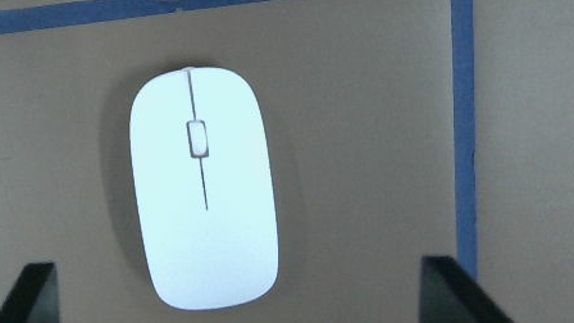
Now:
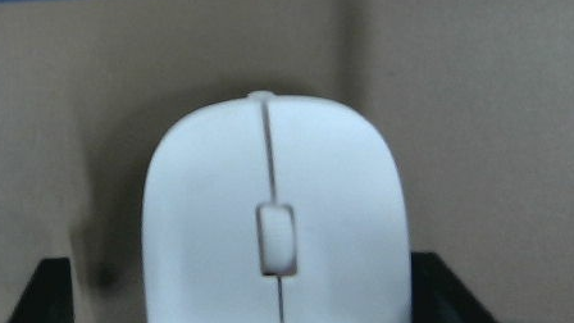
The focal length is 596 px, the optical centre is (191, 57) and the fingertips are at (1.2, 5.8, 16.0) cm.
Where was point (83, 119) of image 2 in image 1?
[96, 89]
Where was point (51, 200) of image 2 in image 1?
[79, 134]
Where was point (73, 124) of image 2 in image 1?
[90, 91]
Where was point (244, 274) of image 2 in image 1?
[182, 157]
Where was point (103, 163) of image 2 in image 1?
[106, 111]
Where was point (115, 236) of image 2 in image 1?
[115, 151]
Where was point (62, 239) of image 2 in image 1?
[85, 155]
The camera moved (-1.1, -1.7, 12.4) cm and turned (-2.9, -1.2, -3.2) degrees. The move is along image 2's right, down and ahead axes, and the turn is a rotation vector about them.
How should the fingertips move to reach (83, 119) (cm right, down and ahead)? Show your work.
Match in image 1: (96, 89)
Lens distortion: small
Corrected for the turn = (96, 89) rotated by (2.9, 1.2, 3.2) degrees = (108, 54)
Shift in y = 54 - 119 = -65 px
Pixels from centre = 54 - 57 = -3 px
Depth = (focal length * move down - pixels from centre * move ahead) / shift = (596 * (-1.7) - (-3) * 12.4) / (-65) = (-1013.2 - (-37.2)) / (-65) = -976 / (-65) = 15.0 cm
Right of the camera = (x - centre x) * depth / focal length = (83 - 191) * 15.0 / 596 = -2.7 cm
Down from the camera = (y - centre y) * depth / focal length = (119 - 57) * 15.0 / 596 = 1.6 cm
From the fingertips = (right, down, depth) - fingertips = (-2.7, 1.6, 15.0) - (1.2, 5.8, 16.0) = (-3.9, -4.2, -1.0) cm
Between the fingers? no
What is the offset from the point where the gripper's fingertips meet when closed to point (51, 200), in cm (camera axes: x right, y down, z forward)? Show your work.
Match in image 1: (79, 134)
Lens distortion: small
Corrected for the turn = (79, 134) rotated by (2.9, 1.2, 3.2) degrees = (89, 97)
Shift in y = 97 - 200 = -103 px
Pixels from centre = 97 - 57 = 40 px
Depth = (focal length * move down - pixels from centre * move ahead) / shift = (596 * (-1.7) - 40 * 12.4) / (-103) = (-1013.2 - 496) / (-103) = -1509.2 / (-103) = 14.7 cm
Right of the camera = (x - centre x) * depth / focal length = (51 - 191) * 14.7 / 596 = -3.5 cm
Down from the camera = (y - centre y) * depth / focal length = (200 - 57) * 14.7 / 596 = 3.5 cm
From the fingertips = (right, down, depth) - fingertips = (-3.5, 3.5, 14.7) - (1.2, 5.8, 16.0) = (-4.7, -2.3, -1.3) cm
Between the fingers? no
